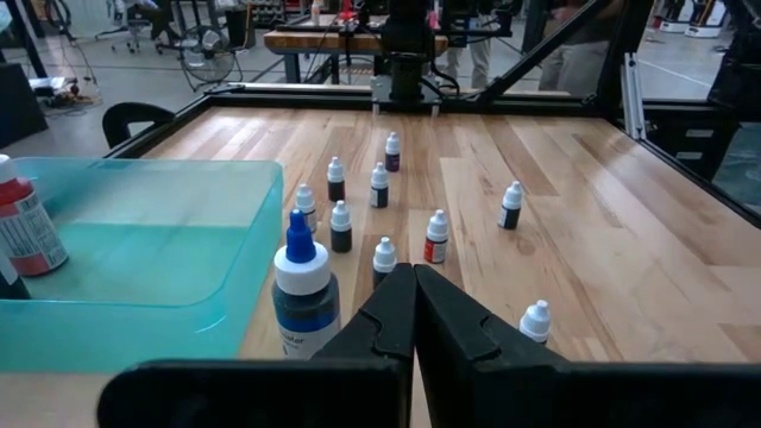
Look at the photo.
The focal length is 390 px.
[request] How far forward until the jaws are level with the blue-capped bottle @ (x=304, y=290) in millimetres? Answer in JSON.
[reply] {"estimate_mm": 64}
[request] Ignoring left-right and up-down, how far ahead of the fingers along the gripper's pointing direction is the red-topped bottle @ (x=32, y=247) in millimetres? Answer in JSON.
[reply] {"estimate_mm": 179}
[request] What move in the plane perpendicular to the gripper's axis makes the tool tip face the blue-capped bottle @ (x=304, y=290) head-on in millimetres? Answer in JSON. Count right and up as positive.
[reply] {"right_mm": -48, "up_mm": -40}
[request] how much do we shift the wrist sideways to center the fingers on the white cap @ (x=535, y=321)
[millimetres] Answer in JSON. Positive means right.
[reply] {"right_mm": 83}
